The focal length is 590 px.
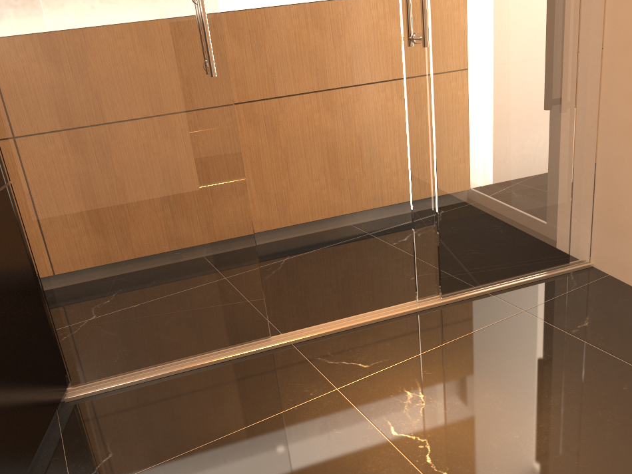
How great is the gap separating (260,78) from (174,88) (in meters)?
1.35

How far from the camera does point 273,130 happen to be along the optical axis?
3635 mm

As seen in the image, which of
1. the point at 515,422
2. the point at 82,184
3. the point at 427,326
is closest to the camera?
the point at 515,422

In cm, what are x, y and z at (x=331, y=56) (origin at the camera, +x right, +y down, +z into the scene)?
(9, -110, 360)

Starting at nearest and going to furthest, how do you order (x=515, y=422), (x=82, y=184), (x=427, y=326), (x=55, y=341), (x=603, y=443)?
1. (x=603, y=443)
2. (x=515, y=422)
3. (x=82, y=184)
4. (x=55, y=341)
5. (x=427, y=326)

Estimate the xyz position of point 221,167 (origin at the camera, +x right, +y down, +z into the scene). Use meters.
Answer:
(-0.38, -0.28, 2.39)

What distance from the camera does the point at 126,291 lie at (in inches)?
95.9

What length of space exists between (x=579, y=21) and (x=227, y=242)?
6.02 feet

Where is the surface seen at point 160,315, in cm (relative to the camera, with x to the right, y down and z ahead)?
(-66, 33, 251)

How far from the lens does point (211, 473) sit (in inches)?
78.2

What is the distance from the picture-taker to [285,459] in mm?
2013

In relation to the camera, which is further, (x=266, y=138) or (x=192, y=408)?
(x=266, y=138)

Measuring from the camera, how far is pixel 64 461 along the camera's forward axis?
2.13 metres

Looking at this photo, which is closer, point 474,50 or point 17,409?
point 17,409

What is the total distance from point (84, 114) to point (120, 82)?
175mm

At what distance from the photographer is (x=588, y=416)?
2.04 metres

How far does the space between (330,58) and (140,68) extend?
1.66m

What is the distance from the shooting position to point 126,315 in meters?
2.47

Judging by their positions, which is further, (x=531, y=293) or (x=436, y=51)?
(x=531, y=293)

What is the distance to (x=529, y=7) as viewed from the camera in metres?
2.52

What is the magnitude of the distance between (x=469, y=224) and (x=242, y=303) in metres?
1.12

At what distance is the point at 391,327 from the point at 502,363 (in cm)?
54

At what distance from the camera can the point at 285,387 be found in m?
2.39
